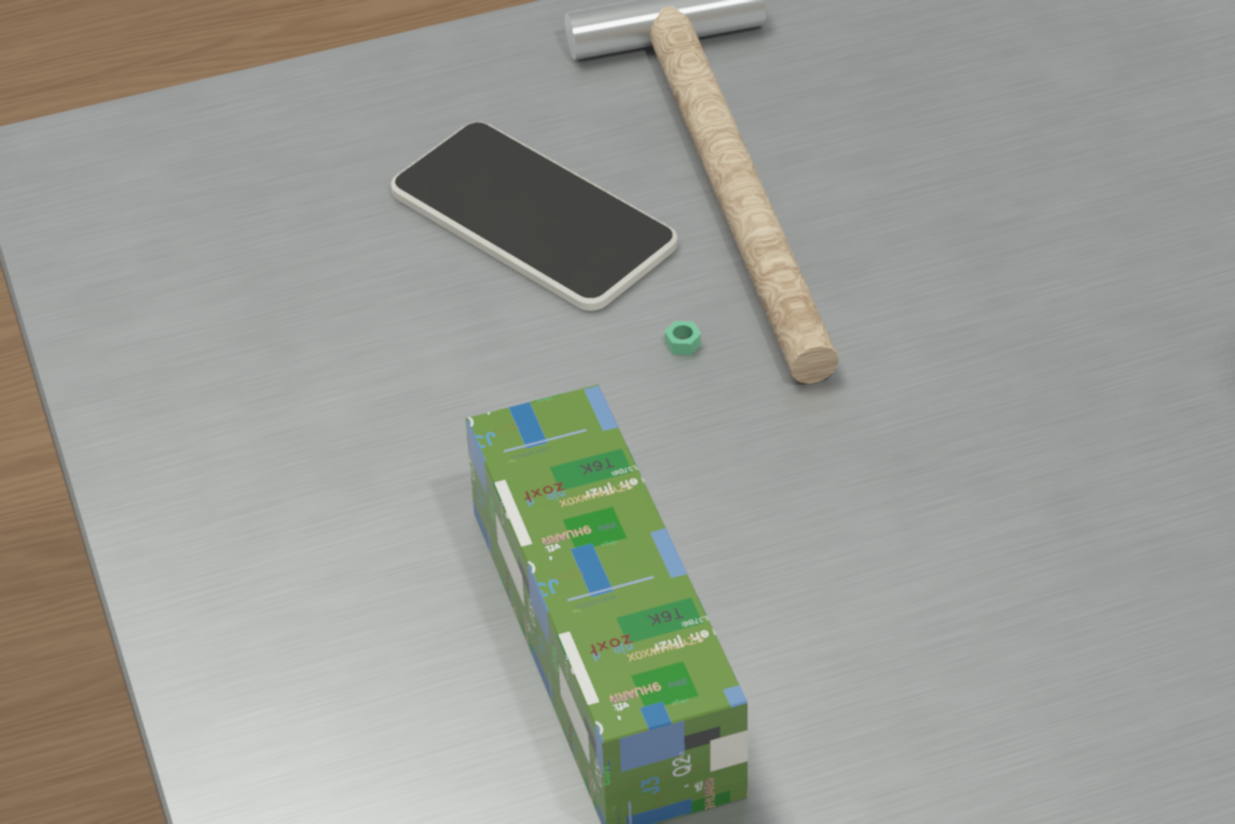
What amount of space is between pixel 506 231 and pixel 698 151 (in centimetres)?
11.6

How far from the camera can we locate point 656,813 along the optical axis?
1326 mm

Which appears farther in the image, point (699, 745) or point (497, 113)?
point (497, 113)

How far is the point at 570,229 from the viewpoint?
1593mm

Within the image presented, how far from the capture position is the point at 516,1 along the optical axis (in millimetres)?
3109

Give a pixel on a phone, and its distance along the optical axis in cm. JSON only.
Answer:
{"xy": [535, 215], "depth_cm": 160.2}

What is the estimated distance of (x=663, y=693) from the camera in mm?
1296

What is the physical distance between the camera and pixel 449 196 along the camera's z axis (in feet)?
5.296

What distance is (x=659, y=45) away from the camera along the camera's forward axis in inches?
66.19

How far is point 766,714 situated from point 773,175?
370 millimetres

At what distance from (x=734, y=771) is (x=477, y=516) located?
20.7cm

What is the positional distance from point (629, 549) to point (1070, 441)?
25.8 cm

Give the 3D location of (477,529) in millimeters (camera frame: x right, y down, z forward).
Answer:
(-67, 56, 1457)

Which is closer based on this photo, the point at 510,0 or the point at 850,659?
the point at 850,659

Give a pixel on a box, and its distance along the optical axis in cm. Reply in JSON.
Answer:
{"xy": [608, 611], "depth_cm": 132.9}

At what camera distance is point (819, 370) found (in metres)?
1.514

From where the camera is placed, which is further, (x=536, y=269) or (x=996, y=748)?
(x=536, y=269)

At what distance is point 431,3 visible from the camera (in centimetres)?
311.1

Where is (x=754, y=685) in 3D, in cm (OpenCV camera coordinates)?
(6.2, 12.5, 138.5)
